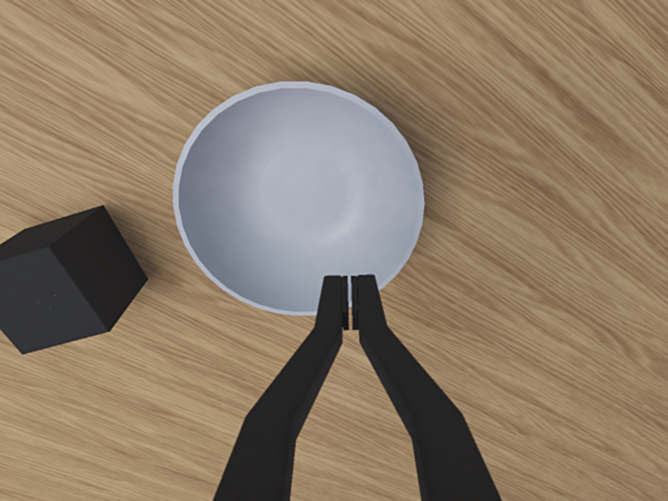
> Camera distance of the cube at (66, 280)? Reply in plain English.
Approximately 23.0 centimeters.
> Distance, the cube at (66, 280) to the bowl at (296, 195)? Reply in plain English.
~14.3 centimeters
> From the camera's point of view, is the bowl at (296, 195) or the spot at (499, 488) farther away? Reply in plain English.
The spot at (499, 488) is farther.
